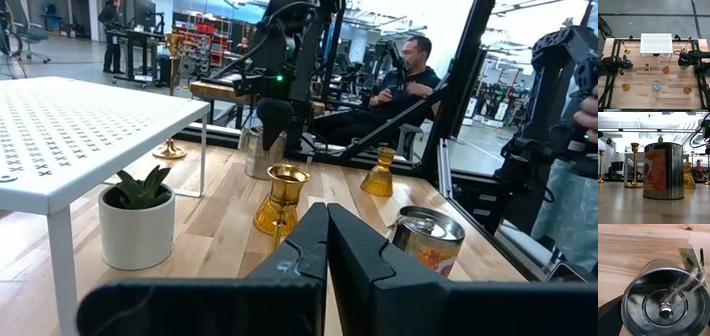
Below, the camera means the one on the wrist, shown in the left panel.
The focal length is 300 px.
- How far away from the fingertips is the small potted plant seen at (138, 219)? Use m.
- 0.273m.
